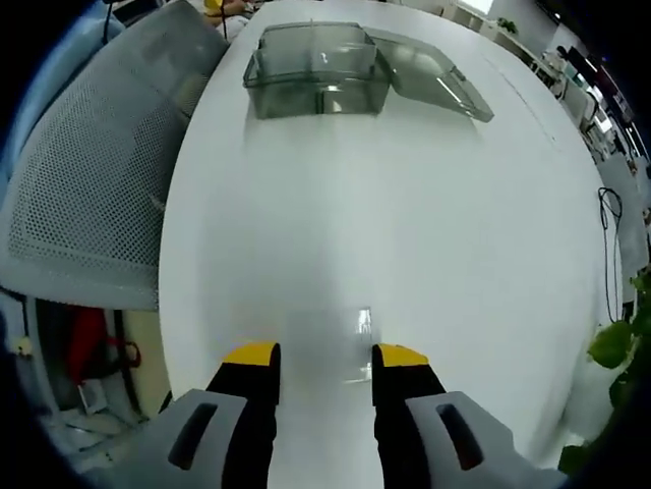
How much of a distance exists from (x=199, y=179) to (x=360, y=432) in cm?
22.4

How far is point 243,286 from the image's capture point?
0.421 ft

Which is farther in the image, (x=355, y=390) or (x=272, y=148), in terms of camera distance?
(x=272, y=148)

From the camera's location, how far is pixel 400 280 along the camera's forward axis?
0.131m

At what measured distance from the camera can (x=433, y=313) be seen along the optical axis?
0.126 metres

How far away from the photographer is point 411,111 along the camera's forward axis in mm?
167

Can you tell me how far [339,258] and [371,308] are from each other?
0.121 feet

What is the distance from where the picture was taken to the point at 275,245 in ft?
0.442

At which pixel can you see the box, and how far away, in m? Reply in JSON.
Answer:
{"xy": [317, 76], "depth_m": 0.115}

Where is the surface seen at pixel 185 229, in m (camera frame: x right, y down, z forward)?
(-0.106, -0.015, 0.137)

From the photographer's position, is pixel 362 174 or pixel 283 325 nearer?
pixel 283 325

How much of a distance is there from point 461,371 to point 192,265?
207 millimetres

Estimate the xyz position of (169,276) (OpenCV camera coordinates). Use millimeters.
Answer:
(-116, 20, 128)

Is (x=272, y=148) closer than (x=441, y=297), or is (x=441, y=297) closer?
(x=441, y=297)

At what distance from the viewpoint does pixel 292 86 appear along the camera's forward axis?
12.2 centimetres

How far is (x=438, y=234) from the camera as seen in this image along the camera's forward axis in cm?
13.8

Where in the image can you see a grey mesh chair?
[93,183]

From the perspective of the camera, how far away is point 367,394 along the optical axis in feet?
0.371
